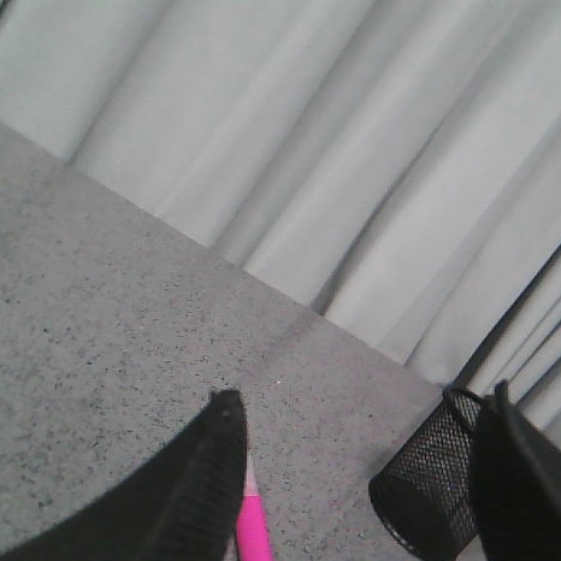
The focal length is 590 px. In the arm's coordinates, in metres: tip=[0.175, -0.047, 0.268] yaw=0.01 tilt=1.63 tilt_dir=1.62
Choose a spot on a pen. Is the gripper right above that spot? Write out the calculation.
Pen: pixel (253, 539)
Where the gripper would land: below the image
Offset right in the image ≈ 0.047 m
Offset up in the image ≈ 0.156 m
Image right, in the arm's axes = (cos(yaw), sin(yaw)) = (cos(0.01), sin(0.01)) = (1.000, 0.010)
Image up, in the arm's axes = (-sin(yaw), cos(yaw)) = (-0.010, 1.000)
Move = offset right * image right + offset up * image up = 0.047 * (1.000, 0.010) + 0.156 * (-0.010, 1.000) = (0.045, 0.156) m
Target = tip + move = (0.175, -0.047) + (0.045, 0.156) = (0.220, 0.109) m
Length of the move = sqrt(0.045^2 + 0.156^2) = 0.162 m
Lined up (within 0.02 m)? 0.162 >= 0.02, so no
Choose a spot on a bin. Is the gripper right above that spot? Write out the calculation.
Bin: pixel (430, 496)
Where the gripper would land: below the image
Offset right in the image ≈ 0.163 m
Offset up in the image ≈ 0.253 m
Image right, in the arm's axes = (cos(yaw), sin(yaw)) = (cos(0.01), sin(0.01)) = (1.000, 0.010)
Image up, in the arm's axes = (-sin(yaw), cos(yaw)) = (-0.010, 1.000)
Move = offset right * image right + offset up * image up = 0.163 * (1.000, 0.010) + 0.253 * (-0.010, 1.000) = (0.160, 0.255) m
Target = tip + move = (0.175, -0.047) + (0.160, 0.255) = (0.335, 0.208) m
Length of the move = sqrt(0.160^2 + 0.255^2) = 0.301 m
Lined up (within 0.02 m)? 0.301 >= 0.02, so no
